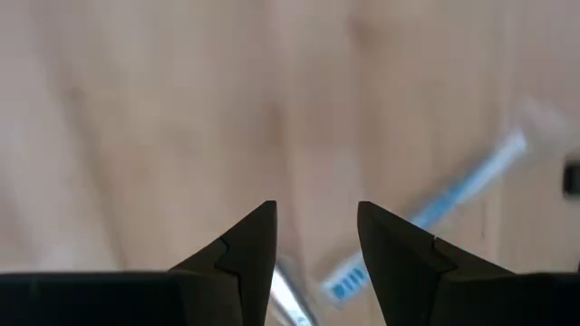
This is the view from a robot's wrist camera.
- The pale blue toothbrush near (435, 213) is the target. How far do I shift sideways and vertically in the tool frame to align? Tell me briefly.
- You'd move 87 millimetres right and 43 millimetres down.
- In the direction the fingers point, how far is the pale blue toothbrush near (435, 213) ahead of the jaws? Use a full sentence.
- Along the gripper's pointing direction, the pale blue toothbrush near (435, 213) lies ahead of the fingertips by 80 millimetres.
